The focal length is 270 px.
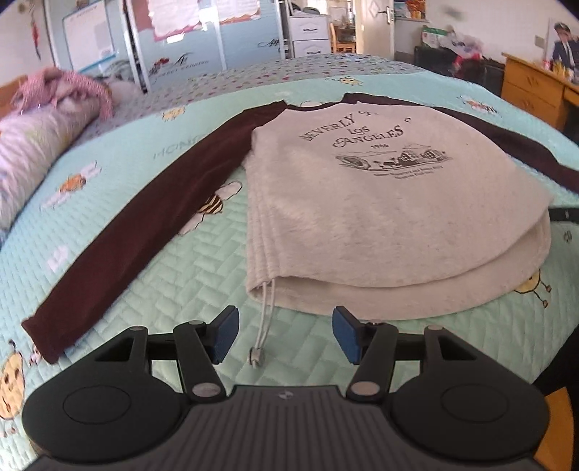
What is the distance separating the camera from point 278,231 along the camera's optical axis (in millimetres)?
252

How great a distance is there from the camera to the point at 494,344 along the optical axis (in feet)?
0.504

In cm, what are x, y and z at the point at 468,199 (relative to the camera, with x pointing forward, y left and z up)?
(27.1, -22.4, 5.7)

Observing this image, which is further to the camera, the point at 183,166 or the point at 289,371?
the point at 183,166

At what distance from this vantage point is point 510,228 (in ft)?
0.758

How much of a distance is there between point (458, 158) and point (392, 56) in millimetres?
2632

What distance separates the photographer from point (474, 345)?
15.9 cm

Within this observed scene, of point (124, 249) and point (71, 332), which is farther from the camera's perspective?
point (124, 249)

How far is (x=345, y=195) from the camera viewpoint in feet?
0.915

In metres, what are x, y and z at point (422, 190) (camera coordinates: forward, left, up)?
(0.283, -0.162, 0.065)

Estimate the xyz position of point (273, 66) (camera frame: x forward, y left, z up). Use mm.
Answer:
(1152, 60, 912)

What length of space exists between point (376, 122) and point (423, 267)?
1.038 feet

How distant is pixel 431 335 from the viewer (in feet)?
0.275

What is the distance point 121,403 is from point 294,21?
2.650m

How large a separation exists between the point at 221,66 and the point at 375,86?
178.8 centimetres

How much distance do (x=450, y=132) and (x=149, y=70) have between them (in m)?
2.316

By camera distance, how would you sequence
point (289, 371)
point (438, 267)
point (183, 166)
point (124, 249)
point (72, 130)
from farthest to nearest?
1. point (72, 130)
2. point (183, 166)
3. point (124, 249)
4. point (438, 267)
5. point (289, 371)

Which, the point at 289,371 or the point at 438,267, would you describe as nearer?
the point at 289,371

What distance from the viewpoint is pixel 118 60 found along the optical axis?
151.4cm

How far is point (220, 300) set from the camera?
0.225 m

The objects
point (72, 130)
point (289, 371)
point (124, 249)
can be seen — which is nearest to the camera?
point (289, 371)

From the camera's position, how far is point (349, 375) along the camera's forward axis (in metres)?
0.166

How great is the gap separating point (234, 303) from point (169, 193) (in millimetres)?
202
